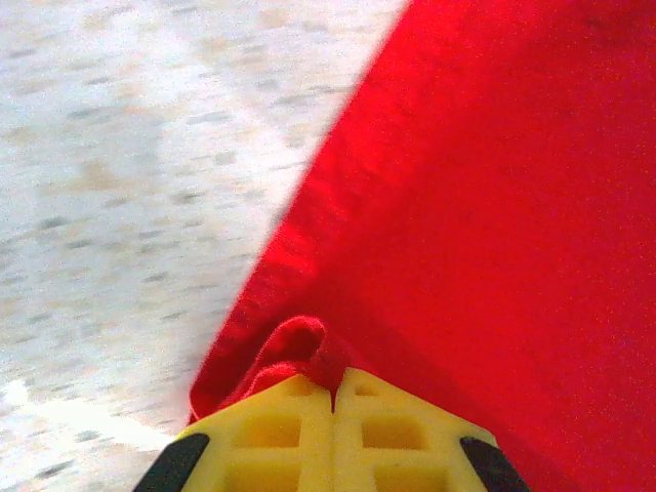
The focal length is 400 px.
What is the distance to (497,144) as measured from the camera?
14.9 centimetres

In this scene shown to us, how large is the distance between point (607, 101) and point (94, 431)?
22.1cm

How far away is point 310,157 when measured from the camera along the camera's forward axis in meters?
0.121

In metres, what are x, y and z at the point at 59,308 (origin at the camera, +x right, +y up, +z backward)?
(-0.066, -0.015, -0.097)

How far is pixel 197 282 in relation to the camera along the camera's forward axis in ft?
0.368

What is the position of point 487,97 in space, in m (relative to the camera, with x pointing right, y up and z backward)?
(0.058, 0.054, -0.144)

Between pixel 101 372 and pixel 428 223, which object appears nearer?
pixel 101 372

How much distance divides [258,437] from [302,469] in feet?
0.063

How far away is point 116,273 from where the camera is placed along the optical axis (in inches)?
4.00

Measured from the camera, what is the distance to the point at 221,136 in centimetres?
10.8

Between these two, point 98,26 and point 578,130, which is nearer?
point 98,26

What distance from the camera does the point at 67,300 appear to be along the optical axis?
0.098m

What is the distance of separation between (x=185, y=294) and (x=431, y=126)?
9.7 cm

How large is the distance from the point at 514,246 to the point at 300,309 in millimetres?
92

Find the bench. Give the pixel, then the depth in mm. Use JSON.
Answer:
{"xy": [104, 154], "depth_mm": 95}

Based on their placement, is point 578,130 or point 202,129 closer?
point 202,129

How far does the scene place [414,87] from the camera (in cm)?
13.2

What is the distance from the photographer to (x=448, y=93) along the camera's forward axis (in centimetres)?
13.8
